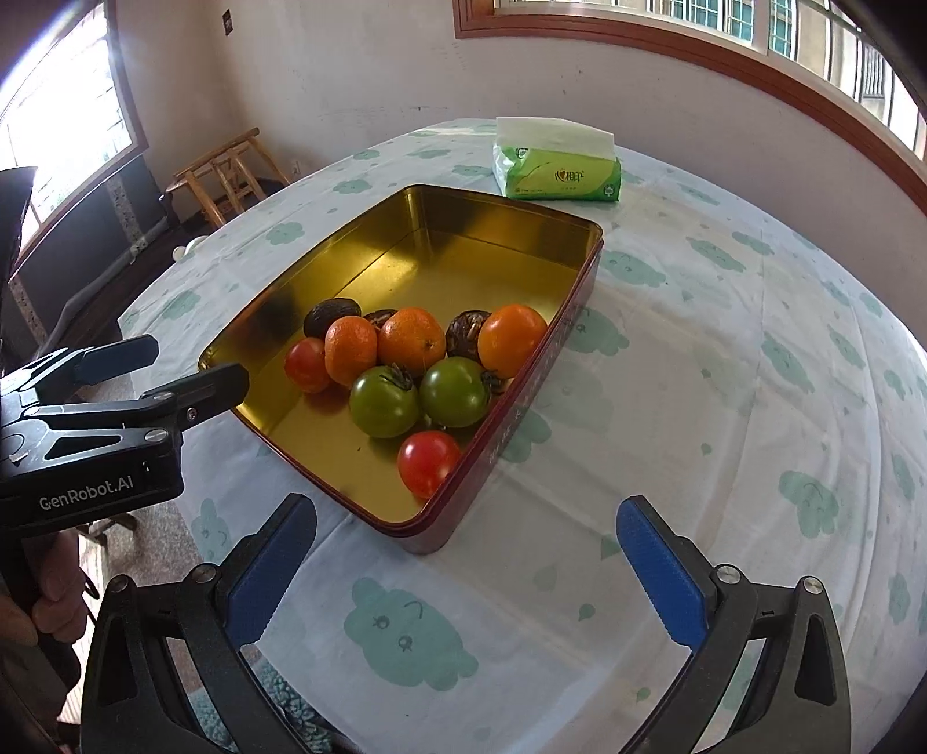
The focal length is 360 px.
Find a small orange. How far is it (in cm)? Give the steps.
Pixel: (352, 336)
Edges: (350, 315), (350, 385)
Apparent span = 385 - 315 = 70 px
True span ≈ 3.9 cm
Depth = focal length · true span / apparent span = 360 · 3.9 / 70 = 20.1 cm
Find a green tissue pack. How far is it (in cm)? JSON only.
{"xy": [542, 158], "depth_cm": 30.7}
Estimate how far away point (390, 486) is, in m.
0.18
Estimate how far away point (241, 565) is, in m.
0.07
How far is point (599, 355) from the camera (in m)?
0.22
